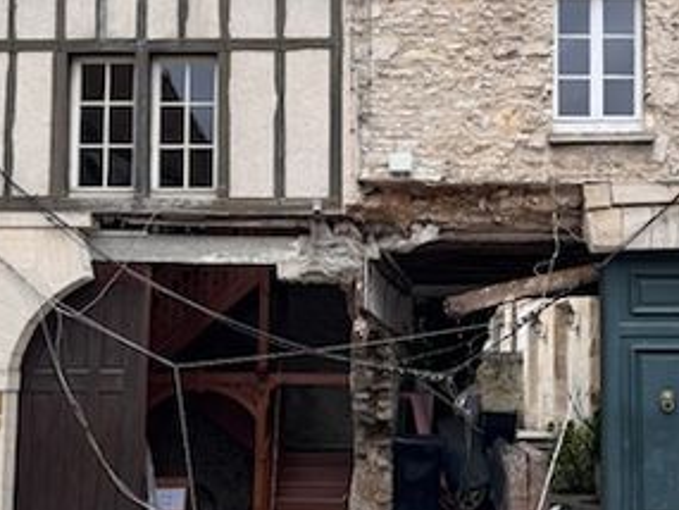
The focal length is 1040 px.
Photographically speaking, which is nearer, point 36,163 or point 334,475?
point 36,163

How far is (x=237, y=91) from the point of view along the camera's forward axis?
873cm

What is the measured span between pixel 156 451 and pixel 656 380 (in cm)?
572

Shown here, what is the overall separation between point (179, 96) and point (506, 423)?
6460 mm

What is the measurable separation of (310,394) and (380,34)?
4984 mm

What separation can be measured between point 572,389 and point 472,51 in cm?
1218

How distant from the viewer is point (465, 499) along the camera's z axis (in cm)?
1134

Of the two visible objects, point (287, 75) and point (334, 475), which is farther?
point (334, 475)

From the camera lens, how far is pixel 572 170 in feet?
27.2

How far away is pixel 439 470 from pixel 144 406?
145 inches

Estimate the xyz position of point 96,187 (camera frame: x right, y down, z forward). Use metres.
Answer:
(-2.01, -0.56, 9.06)

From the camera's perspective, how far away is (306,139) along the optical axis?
8625 millimetres

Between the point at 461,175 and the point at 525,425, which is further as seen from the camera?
the point at 525,425

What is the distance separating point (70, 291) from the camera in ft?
29.3

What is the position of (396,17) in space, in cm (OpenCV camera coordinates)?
(48, -193, 860)

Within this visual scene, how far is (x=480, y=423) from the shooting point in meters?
12.4

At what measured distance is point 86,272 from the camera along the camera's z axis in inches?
345

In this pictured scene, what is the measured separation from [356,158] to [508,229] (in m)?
1.38

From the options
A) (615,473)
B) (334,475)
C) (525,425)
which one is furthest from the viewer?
(525,425)

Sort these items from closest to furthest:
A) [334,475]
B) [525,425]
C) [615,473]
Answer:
[615,473] → [334,475] → [525,425]

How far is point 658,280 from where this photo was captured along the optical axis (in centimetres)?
825

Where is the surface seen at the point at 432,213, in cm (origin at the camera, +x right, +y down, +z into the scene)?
(77, -34, 859)

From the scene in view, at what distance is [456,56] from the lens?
8508 millimetres
